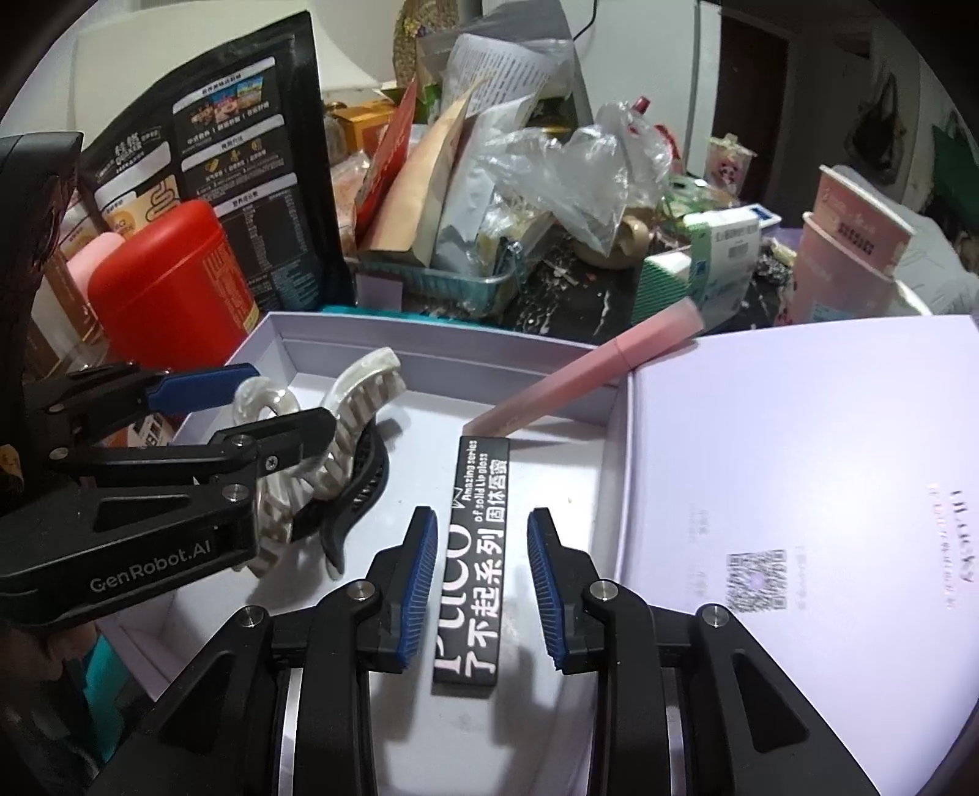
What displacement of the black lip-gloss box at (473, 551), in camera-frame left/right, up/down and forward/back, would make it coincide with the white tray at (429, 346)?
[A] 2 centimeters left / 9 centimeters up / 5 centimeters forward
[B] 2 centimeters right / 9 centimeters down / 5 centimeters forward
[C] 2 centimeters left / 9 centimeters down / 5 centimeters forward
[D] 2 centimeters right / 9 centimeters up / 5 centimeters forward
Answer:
A
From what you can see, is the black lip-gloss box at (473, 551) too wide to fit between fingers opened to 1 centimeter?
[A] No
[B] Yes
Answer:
B
